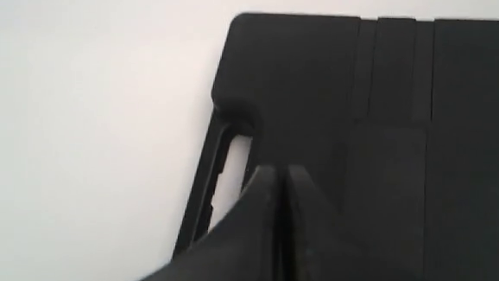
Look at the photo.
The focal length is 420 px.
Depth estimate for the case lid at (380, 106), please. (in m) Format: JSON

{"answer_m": 0.278}

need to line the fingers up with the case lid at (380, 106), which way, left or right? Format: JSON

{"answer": "right"}

